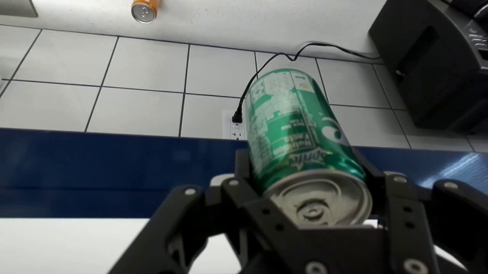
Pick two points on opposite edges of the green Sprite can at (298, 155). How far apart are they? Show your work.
Physical size ≈ 5.3 cm
Edges: (254, 179), (342, 133)
Apparent size = sqrt((342 - 254)^2 + (179 - 133)^2) = 99 px
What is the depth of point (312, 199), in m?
0.131
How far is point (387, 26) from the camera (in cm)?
75.4
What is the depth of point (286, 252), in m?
0.074
